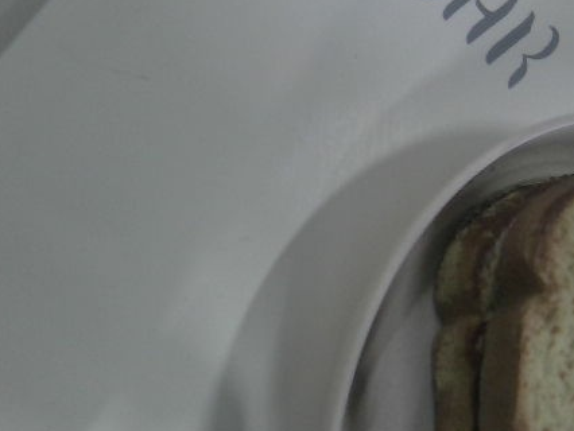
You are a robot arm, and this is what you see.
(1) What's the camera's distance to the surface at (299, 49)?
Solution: 0.173 m
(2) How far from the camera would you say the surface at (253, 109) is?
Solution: 0.168 m
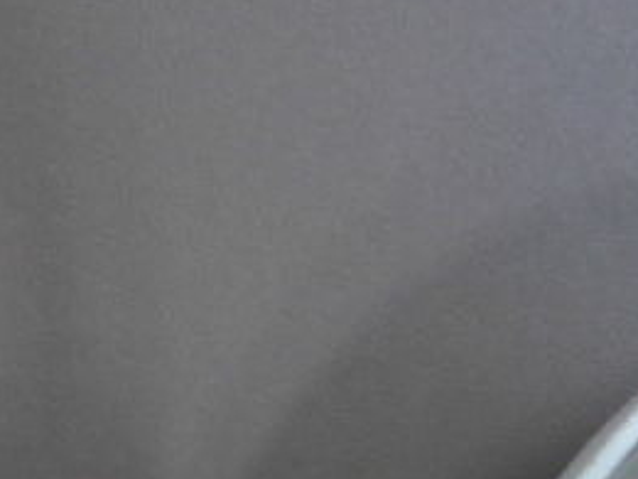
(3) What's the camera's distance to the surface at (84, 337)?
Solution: 0.179 m
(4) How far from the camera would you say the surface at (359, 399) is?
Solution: 0.196 m
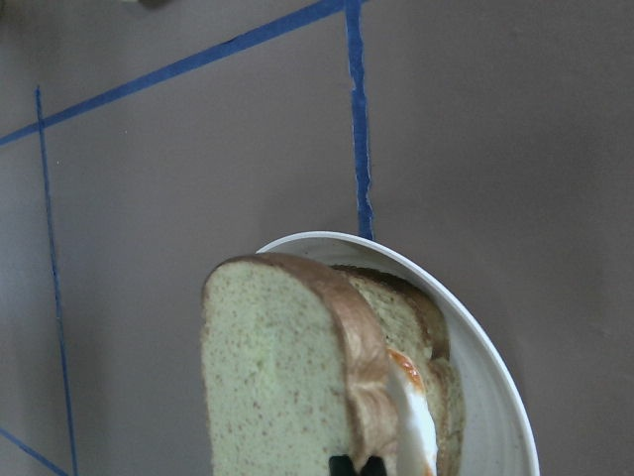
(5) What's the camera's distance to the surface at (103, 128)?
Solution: 0.412 m
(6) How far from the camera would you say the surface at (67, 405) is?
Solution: 0.512 m
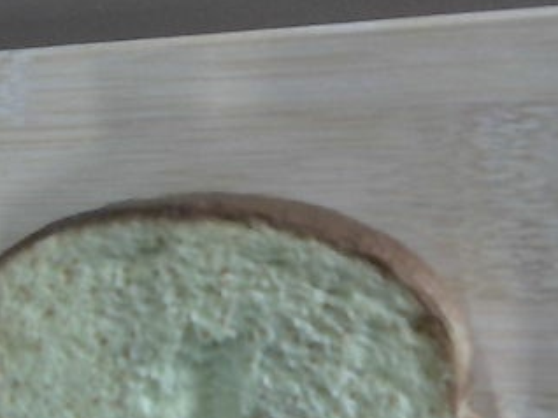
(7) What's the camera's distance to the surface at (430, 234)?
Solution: 0.160 m
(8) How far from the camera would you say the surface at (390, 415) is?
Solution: 0.154 m
